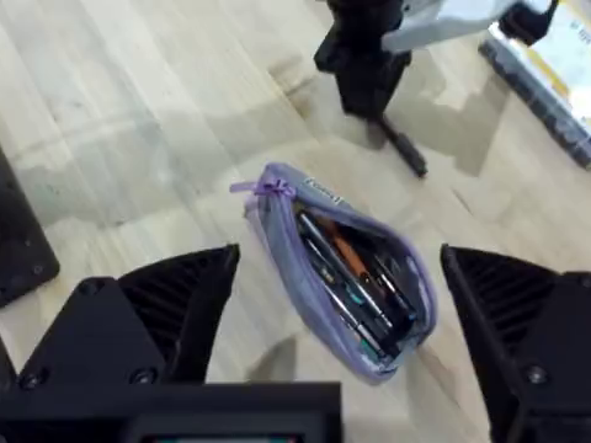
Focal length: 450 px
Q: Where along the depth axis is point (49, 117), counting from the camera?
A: 0.517 m.
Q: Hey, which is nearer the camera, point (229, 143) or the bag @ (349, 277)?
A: The bag @ (349, 277).
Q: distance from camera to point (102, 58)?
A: 0.539 m.
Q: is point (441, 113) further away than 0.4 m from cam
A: Yep.
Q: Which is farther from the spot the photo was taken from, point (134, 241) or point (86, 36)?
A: Point (86, 36).
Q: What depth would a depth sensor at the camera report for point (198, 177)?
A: 0.489 m.
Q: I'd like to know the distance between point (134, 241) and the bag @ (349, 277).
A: 0.220 m.
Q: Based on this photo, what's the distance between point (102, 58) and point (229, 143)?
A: 0.186 m.
